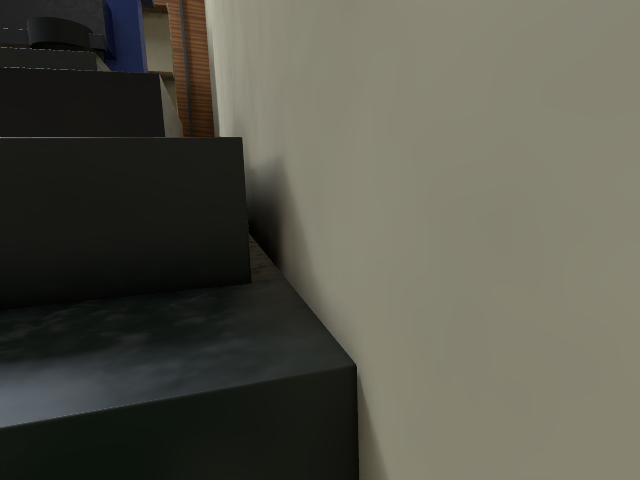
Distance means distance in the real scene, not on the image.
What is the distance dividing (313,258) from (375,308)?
0.15 metres

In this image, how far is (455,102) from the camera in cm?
14.9

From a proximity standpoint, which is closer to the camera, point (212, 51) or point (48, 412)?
point (48, 412)

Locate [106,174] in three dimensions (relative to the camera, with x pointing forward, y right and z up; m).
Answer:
(0.459, -0.260, 0.080)

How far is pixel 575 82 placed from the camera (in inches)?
3.97

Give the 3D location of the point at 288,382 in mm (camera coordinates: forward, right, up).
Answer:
(270, -23, -102)

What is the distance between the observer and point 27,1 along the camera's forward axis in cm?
243.2

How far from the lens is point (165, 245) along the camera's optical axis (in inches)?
19.23

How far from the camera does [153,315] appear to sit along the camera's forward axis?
41.0 centimetres

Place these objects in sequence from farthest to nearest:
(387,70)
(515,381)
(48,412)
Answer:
1. (48,412)
2. (387,70)
3. (515,381)

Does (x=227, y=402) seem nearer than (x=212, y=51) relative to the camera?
Yes

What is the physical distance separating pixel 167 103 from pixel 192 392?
3.549ft

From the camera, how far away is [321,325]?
14.36 inches

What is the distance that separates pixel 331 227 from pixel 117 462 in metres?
0.22

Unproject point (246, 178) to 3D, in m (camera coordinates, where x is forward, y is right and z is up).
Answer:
(1.016, -0.199, 0.166)

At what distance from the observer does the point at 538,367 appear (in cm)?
12.0

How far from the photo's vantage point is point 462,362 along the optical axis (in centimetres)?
15.8

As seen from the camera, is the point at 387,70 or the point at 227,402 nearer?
the point at 387,70

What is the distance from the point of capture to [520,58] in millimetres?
117

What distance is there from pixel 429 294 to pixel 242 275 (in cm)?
37.9

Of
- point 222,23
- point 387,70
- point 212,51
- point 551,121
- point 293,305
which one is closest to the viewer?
point 551,121

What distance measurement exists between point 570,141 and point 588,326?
2.00 inches

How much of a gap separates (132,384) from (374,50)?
0.27 m
